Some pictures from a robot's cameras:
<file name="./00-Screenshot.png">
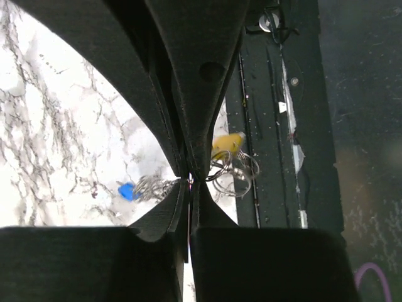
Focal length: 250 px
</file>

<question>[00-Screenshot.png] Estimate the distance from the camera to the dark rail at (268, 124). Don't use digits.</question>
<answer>three hundred seventy-one millimetres</answer>
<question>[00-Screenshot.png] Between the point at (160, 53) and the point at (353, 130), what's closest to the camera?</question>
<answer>the point at (160, 53)</answer>
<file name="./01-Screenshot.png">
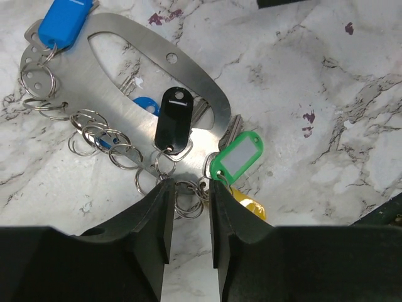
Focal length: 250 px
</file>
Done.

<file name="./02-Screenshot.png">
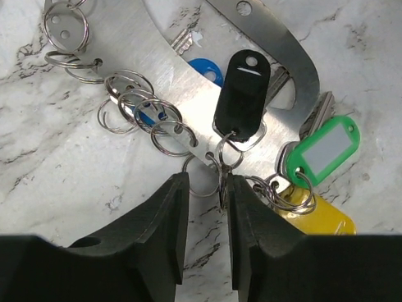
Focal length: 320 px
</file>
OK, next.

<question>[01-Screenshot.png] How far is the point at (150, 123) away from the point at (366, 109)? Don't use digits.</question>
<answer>one hundred seventy-one millimetres</answer>
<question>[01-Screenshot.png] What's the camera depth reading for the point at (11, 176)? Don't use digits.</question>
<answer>one hundred sixty-three millimetres</answer>
